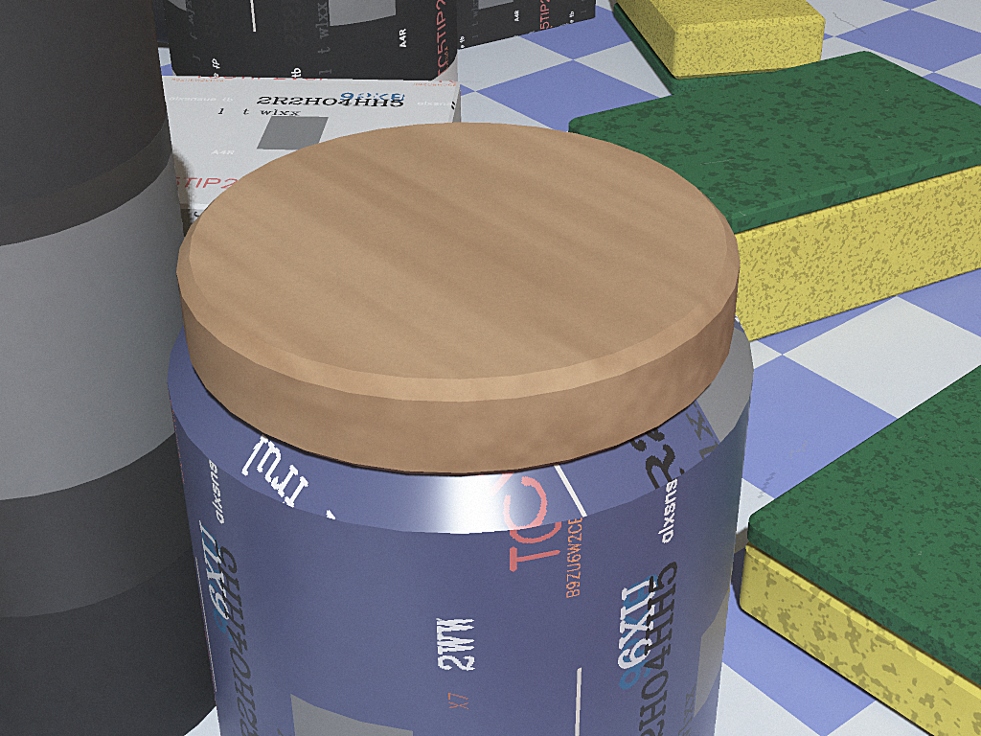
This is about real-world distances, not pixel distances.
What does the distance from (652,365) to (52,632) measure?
0.396ft

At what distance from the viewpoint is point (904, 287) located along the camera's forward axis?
1.343 feet

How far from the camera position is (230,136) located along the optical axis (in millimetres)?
328

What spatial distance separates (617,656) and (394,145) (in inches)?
3.52

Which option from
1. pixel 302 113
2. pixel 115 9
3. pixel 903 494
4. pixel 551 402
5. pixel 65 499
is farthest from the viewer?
pixel 302 113

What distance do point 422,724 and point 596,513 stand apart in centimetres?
4.2

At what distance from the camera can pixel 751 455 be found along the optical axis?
1.151ft

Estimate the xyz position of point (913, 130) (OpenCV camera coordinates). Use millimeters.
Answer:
(115, -65, 405)

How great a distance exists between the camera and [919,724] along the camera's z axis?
27.7 centimetres

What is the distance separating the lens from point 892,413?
0.365m

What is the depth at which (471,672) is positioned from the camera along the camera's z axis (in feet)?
0.668

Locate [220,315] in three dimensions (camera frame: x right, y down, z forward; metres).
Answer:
(-0.036, -0.007, 0.197)

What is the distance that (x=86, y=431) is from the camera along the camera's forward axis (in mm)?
233

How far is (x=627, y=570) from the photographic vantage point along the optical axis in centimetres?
20.2

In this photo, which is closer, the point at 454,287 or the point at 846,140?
the point at 454,287

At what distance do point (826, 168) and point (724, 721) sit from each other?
16.4 cm

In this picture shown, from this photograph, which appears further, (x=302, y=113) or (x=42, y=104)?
(x=302, y=113)
